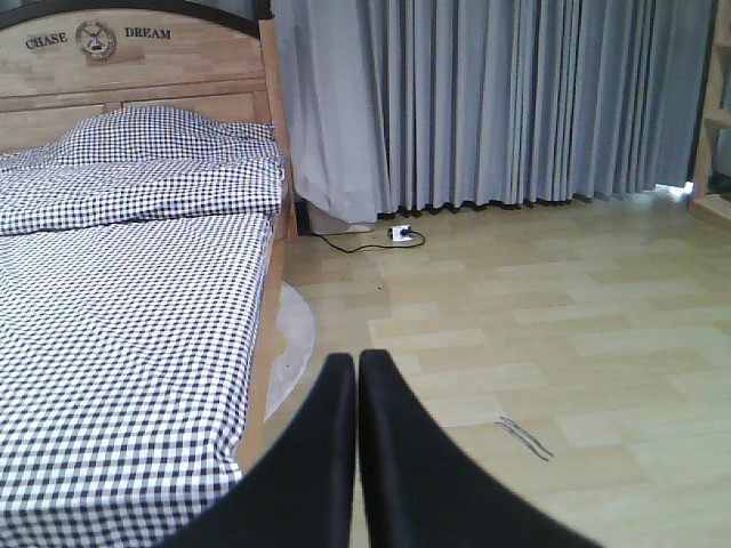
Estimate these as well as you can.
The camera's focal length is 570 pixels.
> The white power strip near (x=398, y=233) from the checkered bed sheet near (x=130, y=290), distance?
1672 mm.
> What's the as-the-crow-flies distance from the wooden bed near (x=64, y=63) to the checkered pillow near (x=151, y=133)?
527 mm.
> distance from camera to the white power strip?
2777 mm.
